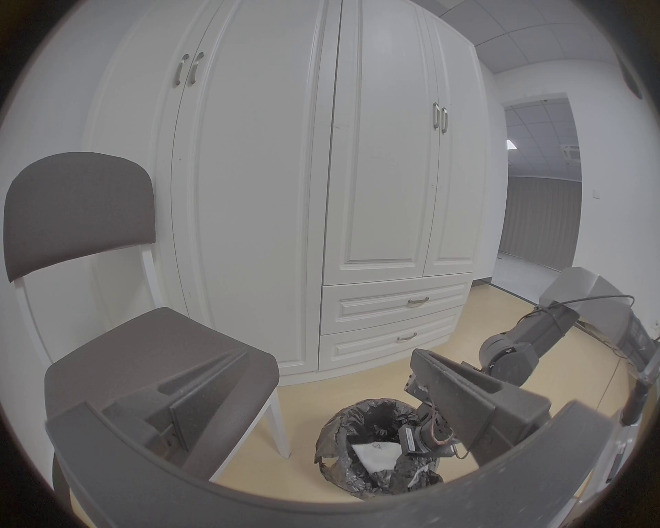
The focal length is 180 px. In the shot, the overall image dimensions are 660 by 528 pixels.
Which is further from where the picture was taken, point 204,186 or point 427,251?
point 427,251

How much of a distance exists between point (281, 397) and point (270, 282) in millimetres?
467

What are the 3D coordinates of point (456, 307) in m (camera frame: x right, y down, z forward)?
(0.660, 0.220, 0.786)

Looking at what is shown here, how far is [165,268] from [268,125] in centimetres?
45.0

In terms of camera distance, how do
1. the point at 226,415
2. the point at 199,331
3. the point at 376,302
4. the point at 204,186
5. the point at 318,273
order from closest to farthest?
1. the point at 226,415
2. the point at 199,331
3. the point at 204,186
4. the point at 318,273
5. the point at 376,302

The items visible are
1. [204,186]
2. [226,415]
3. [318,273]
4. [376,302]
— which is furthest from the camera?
[376,302]

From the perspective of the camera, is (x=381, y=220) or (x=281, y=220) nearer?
(x=281, y=220)

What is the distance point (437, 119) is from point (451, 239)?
46.1 cm

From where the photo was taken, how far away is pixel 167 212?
0.335 m

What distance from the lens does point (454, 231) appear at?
62.6 cm

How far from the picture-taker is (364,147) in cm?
43.2

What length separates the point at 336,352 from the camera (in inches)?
24.45

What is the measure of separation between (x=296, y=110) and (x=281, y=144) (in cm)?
10.0

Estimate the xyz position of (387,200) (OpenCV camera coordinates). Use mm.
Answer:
(175, -191, 501)

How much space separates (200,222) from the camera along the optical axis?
0.372 metres

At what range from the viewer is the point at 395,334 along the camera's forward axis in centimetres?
69.1

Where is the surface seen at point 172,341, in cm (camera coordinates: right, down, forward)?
(-28.1, 13.7, 23.8)

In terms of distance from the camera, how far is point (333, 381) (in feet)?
2.175

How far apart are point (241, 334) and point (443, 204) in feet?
2.691

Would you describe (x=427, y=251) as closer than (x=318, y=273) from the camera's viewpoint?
No

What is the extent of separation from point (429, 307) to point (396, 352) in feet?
0.837

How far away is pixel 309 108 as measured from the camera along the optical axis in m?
0.361

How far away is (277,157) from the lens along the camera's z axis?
381 mm
